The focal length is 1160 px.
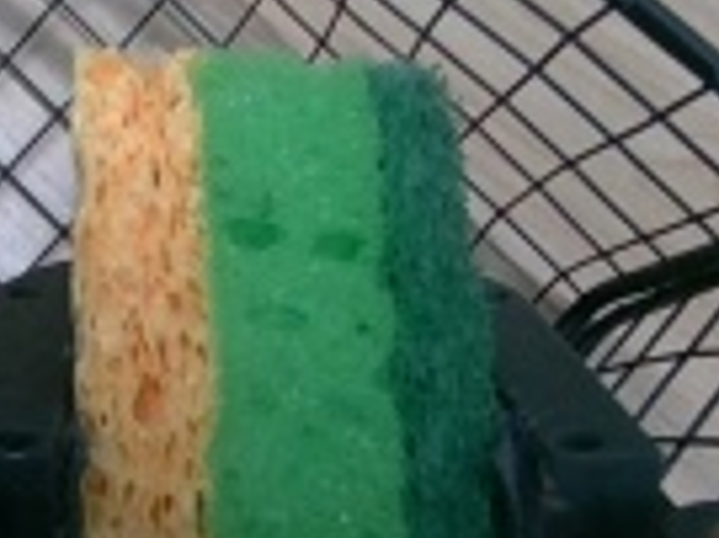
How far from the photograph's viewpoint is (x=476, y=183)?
19.5 centimetres

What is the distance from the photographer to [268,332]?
77 millimetres

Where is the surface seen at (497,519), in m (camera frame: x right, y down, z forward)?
(0.009, 0.017, 0.080)

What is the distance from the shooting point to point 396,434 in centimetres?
7.7

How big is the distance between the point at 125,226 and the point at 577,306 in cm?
11.9

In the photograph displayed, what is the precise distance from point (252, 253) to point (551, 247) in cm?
12.2

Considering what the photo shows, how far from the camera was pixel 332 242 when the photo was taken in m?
0.079

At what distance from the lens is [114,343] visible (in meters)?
0.077

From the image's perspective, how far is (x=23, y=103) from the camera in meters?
0.178

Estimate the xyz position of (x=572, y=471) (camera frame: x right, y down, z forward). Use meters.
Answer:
(0.013, 0.013, 0.077)

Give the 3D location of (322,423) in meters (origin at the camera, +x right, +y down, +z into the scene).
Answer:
(-0.003, 0.010, 0.075)

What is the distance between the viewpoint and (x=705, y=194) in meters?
0.204

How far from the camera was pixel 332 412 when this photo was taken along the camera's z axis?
76mm

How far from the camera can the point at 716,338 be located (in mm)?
199
